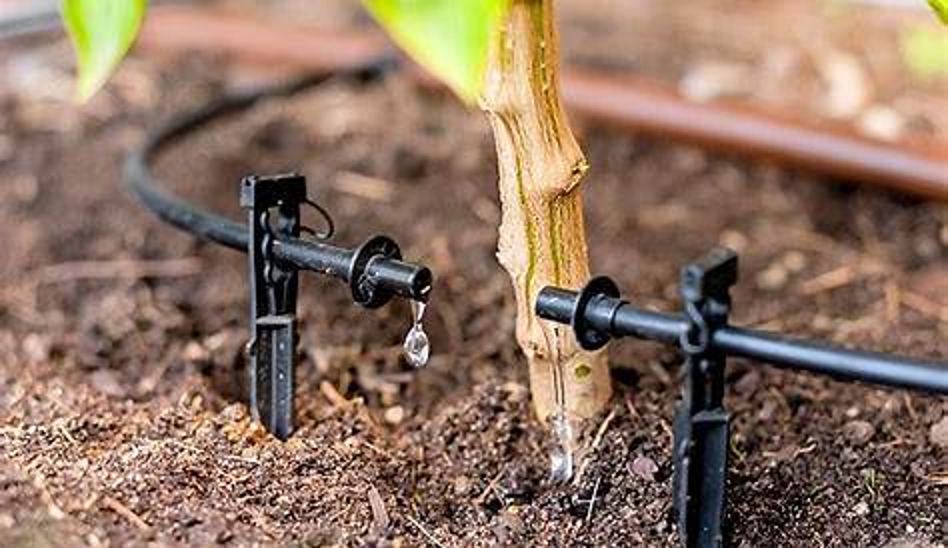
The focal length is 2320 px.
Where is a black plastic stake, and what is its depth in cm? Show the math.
Location: (273, 299)
Endpoints: (273, 177), (277, 437)
Span in the image = sqrt((277 - 273)^2 + (437 - 177)^2) = 260 px
Real span ≈ 6.8 cm
Depth = focal length * real span / span in the image = 2320 * 6.8 / 260 = 60.7 cm
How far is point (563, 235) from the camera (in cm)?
59.5
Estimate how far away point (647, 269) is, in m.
0.799
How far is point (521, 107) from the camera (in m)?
0.574
